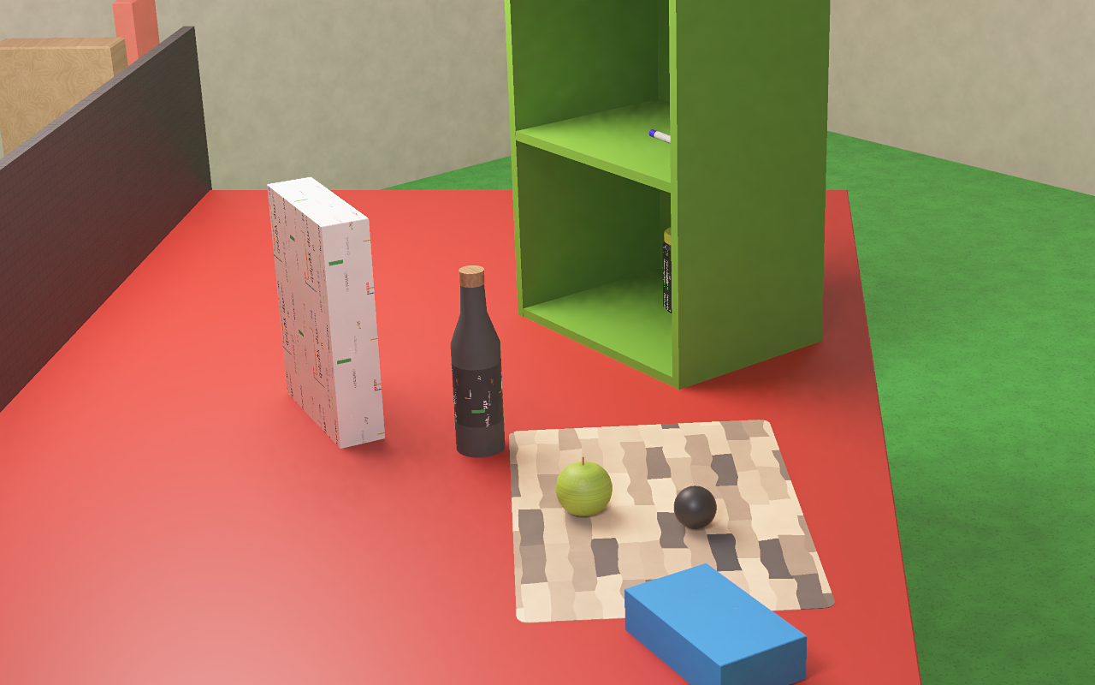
- Depth of the ball @ [695, 507] from the viewer? Measure in m.
- approx. 1.97 m
- What's the camera depth reading for the box @ [327, 310]? Measure in m.
- approx. 2.16 m
- Does the bottle @ [476, 372] sit beyond the 1 m mark from the camera? Write 1 for yes and 0 for no.
- 1
- How far is the point at [293, 299] from me, looking through this camera? Measure in m.
- approx. 2.28 m
